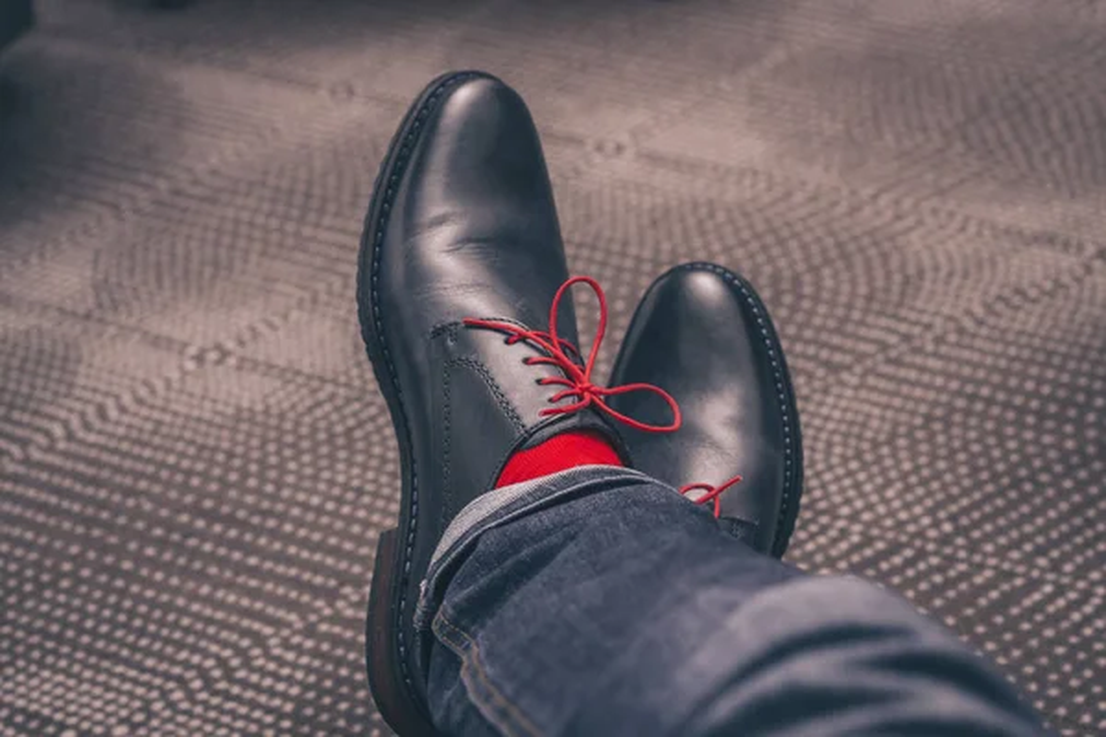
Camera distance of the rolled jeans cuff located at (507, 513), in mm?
574

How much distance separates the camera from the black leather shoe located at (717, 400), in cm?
73.5

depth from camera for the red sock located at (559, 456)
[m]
0.636

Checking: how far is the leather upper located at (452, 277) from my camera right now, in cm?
72.6

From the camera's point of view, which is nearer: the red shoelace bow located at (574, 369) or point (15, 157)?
red shoelace bow located at (574, 369)

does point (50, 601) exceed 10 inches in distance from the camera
yes

